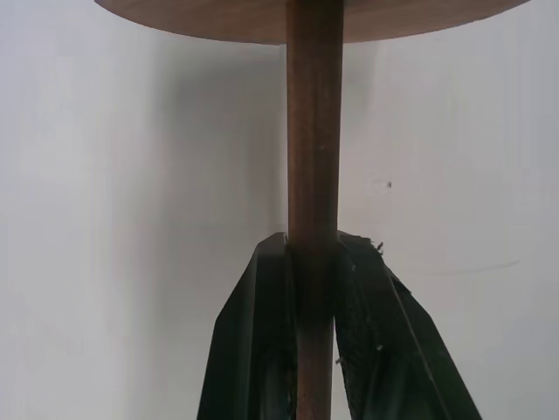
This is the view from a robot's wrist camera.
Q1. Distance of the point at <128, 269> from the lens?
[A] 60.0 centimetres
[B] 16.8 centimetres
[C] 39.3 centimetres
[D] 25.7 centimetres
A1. [B]

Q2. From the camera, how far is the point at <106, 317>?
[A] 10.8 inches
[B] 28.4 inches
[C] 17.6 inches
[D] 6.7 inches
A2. [D]

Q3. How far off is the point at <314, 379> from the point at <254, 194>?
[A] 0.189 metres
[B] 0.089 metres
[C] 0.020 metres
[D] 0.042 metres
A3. [B]

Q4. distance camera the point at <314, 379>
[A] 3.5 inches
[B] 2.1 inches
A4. [A]

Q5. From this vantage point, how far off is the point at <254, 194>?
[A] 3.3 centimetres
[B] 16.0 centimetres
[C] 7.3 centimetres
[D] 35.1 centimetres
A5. [B]

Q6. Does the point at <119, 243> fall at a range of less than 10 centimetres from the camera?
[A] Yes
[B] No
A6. [B]

